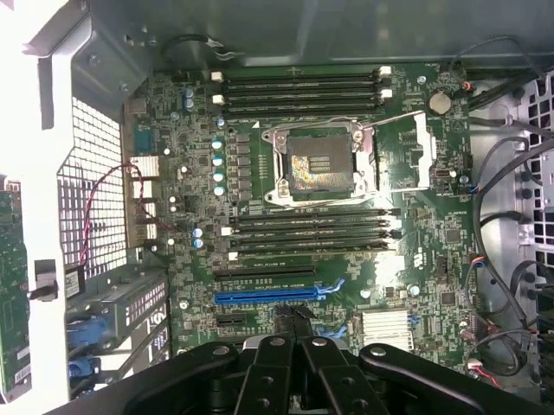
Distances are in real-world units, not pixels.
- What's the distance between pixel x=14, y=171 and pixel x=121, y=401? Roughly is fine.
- 32 centimetres
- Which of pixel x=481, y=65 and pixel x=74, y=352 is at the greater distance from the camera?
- Pixel x=481, y=65
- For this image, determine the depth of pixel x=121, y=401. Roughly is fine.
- 8 centimetres
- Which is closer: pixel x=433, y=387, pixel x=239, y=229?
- Pixel x=433, y=387
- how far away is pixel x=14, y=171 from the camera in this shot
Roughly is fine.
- 31 centimetres
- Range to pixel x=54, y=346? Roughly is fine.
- 16 centimetres
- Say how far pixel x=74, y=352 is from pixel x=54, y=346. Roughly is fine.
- 3 centimetres
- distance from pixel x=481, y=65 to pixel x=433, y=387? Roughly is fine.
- 34 centimetres
